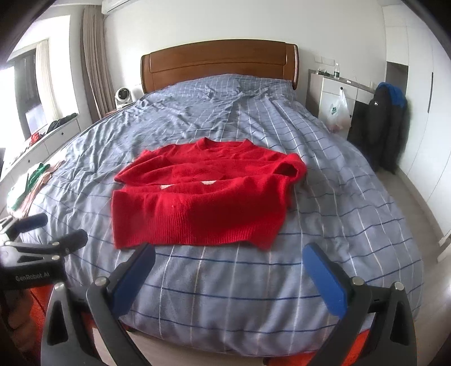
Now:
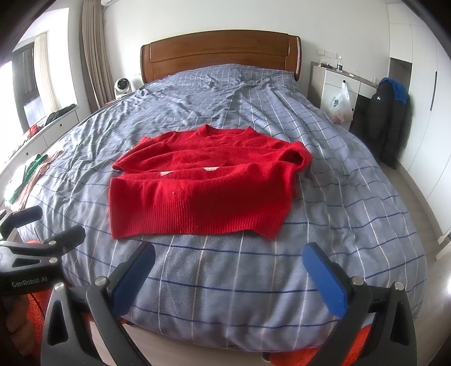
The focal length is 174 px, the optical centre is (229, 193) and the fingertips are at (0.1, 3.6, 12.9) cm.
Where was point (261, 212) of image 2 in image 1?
[256, 223]
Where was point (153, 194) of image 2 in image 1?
[154, 207]
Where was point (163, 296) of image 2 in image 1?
[164, 302]
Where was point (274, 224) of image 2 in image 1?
[269, 235]
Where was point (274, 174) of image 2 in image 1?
[269, 188]
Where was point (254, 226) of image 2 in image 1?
[249, 237]
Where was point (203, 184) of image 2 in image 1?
[200, 198]
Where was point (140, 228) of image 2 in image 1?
[141, 239]
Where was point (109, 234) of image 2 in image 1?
[112, 244]
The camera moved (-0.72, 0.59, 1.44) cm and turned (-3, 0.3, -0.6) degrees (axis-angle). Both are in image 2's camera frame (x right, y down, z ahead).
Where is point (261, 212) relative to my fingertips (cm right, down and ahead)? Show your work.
Same point in image 1: (256, 223)
Lens distortion: small
Without the rotation = (256, 223) rotated by (3, -0.3, 0.6) degrees = (255, 214)
Disparity in x = 255 − 261 = -6 px, too small to triangulate
Depth by eye ≈ 24.8 cm
Right of the camera ≈ 4.7 cm
Down from the camera ≈ 2.8 cm
From the fingertips = (right, down, depth) − fingertips = (4.7, 2.8, 24.8) − (0.1, 3.6, 12.9) = (4.6, -0.8, 11.9) cm
If I closed now, would that point be between the fingertips? no
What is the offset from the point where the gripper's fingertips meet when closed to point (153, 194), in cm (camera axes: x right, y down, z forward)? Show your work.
Same point in image 1: (154, 207)
Lens distortion: small
Without the rotation = (154, 207) rotated by (3, -0.3, 0.6) degrees = (153, 197)
Disparity in y = 197 − 194 = 3 px, too small to triangulate
Depth by eye ≈ 26.6 cm
Right of the camera ≈ -12.4 cm
Down from the camera ≈ 0.2 cm
From the fingertips = (right, down, depth) − fingertips = (-12.4, 0.2, 26.6) − (0.1, 3.6, 12.9) = (-12.5, -3.4, 13.7) cm
If I closed now, would that point be between the fingertips? no
